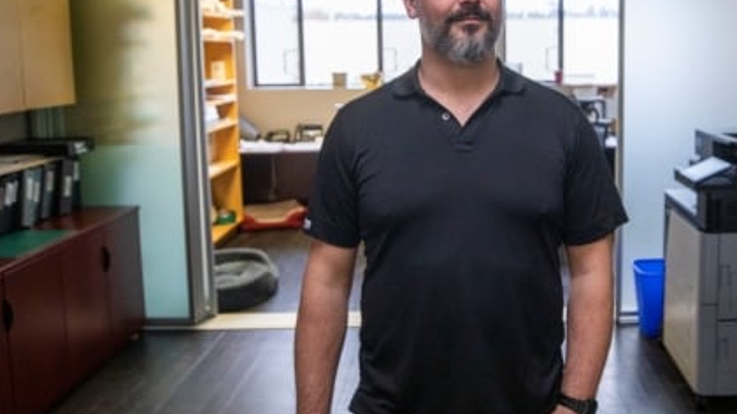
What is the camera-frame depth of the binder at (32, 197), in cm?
325.4
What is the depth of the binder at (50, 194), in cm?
341.0
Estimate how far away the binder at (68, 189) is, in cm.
352.0
